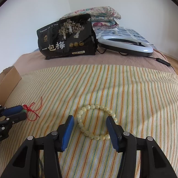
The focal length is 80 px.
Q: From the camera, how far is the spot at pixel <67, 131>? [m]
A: 0.076 m
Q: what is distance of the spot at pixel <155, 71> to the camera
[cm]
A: 17.5 cm
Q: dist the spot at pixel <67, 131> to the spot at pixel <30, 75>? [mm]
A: 278 mm
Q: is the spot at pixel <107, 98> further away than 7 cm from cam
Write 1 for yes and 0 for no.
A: 1
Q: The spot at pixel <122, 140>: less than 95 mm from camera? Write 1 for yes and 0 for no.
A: 1
